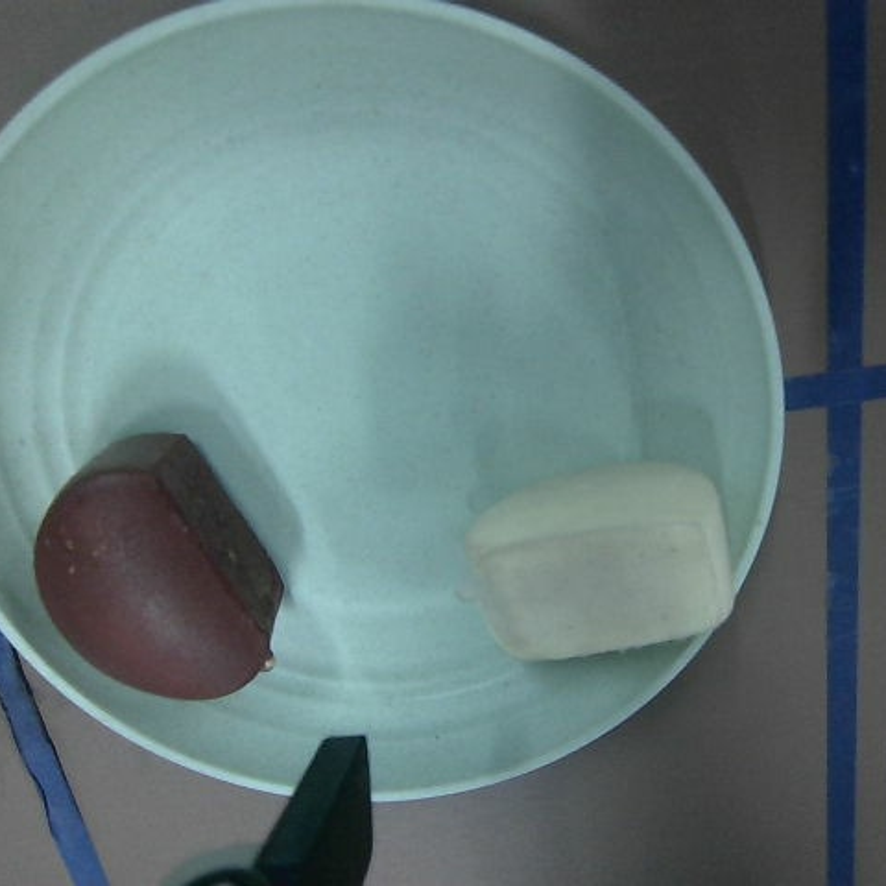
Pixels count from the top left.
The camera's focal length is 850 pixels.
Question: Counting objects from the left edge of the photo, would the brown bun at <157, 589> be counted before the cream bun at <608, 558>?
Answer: Yes.

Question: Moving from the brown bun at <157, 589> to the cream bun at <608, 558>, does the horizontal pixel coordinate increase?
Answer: Yes.

